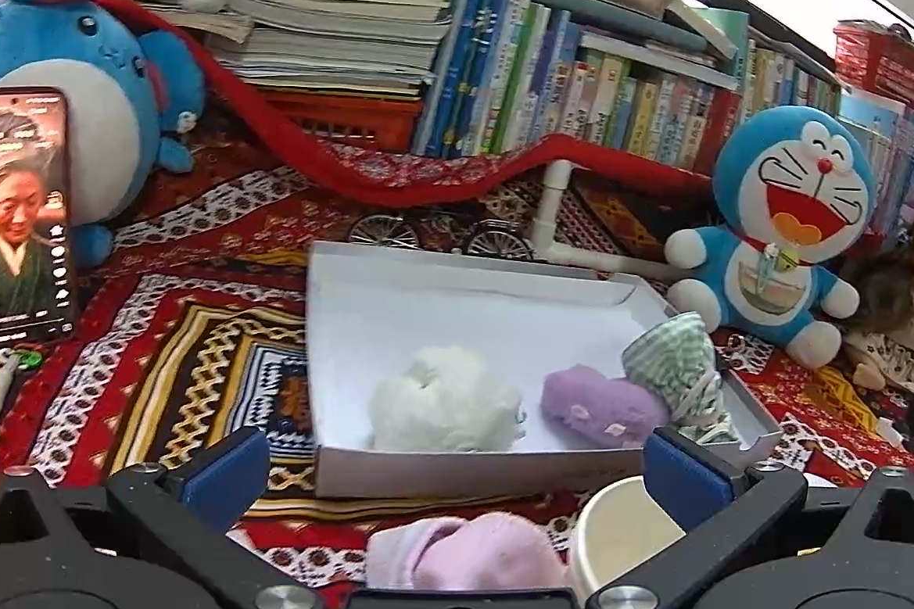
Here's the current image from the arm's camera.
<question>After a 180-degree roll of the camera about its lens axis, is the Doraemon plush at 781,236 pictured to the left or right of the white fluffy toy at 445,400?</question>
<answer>Left</answer>
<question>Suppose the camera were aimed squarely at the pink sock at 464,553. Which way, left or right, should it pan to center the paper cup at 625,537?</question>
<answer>Right</answer>
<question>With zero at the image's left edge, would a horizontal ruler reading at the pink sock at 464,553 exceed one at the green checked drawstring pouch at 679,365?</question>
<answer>No</answer>
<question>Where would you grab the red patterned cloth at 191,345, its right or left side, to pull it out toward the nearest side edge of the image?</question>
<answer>Left</answer>
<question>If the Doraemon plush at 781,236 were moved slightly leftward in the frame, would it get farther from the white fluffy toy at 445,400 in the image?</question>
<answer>No</answer>
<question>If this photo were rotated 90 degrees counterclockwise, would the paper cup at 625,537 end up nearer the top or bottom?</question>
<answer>Top</answer>
